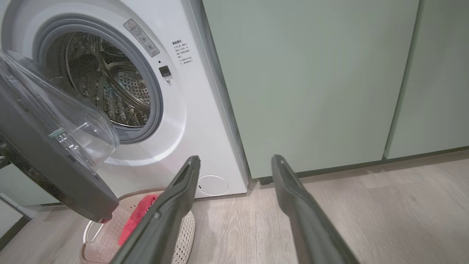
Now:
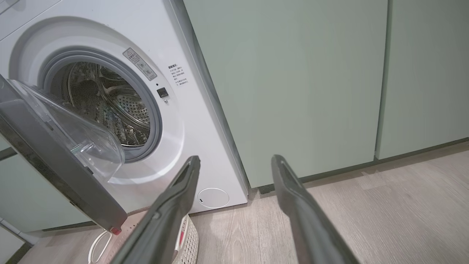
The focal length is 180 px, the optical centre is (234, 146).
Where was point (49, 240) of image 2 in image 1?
[47, 215]
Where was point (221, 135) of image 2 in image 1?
[225, 122]
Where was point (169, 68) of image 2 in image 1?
[173, 44]
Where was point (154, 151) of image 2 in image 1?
[153, 134]
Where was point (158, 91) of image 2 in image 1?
[160, 69]
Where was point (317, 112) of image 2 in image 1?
[329, 104]
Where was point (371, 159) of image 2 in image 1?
[379, 158]
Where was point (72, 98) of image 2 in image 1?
[70, 72]
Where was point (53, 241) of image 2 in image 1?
[51, 217]
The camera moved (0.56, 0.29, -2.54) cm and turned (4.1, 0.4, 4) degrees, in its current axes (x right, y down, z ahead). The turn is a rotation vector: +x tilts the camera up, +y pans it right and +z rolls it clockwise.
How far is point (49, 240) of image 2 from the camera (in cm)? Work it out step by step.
Same point in image 1: (47, 215)
Lens distortion: too large to triangulate
Depth ≈ 91.1 cm
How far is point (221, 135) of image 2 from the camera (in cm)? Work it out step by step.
Same point in image 1: (225, 122)
Lens distortion: small
Corrected for the turn = (225, 122) rotated by (-4.1, -0.4, -4) degrees = (223, 136)
Shift in x = 223 - 221 = 2 px, too small to triangulate
Depth ≈ 52.5 cm
